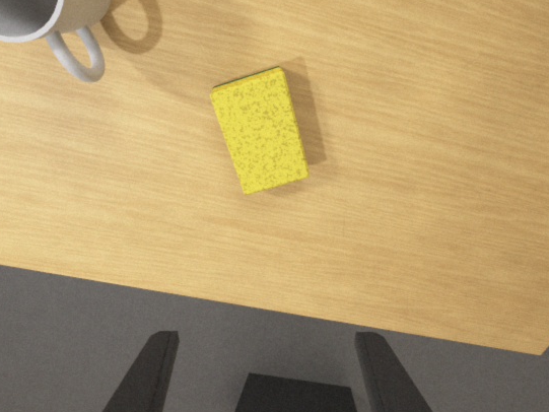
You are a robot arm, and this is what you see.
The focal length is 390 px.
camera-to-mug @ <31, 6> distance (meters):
0.300
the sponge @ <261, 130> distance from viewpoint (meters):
0.336
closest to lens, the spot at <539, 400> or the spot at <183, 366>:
spot at <183, 366>
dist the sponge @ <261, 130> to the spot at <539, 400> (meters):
2.515
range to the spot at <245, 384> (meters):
1.875
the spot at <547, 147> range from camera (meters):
0.399
